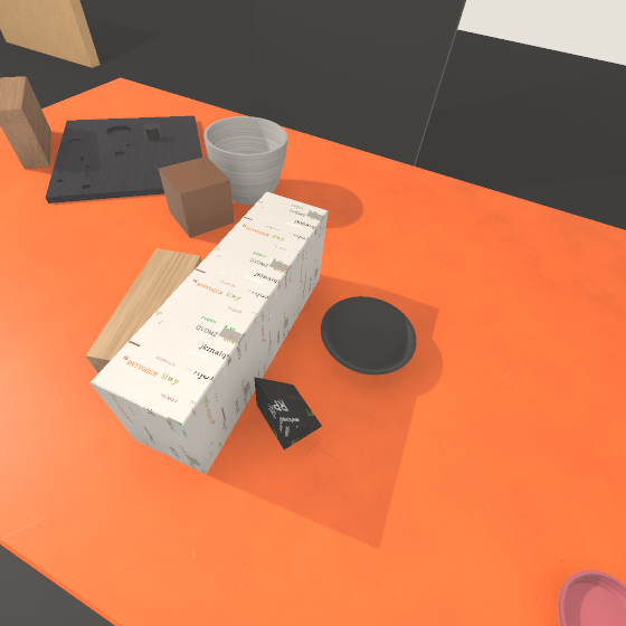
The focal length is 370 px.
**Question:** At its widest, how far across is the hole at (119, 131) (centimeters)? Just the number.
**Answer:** 4

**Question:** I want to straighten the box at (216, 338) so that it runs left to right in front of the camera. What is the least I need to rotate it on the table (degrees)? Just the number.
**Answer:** 68

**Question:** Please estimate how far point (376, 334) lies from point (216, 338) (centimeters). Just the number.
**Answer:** 16

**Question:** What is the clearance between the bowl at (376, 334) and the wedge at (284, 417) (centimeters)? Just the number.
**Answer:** 4

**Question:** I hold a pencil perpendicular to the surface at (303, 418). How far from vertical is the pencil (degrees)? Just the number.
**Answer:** 52

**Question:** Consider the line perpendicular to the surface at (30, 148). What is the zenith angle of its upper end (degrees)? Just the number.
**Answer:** 90

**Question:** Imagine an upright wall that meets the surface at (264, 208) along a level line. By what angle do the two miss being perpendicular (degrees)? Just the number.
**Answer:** 0

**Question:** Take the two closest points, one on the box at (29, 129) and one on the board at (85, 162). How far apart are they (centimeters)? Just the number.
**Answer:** 1

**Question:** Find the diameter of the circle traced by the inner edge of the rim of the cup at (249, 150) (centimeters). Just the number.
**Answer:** 9

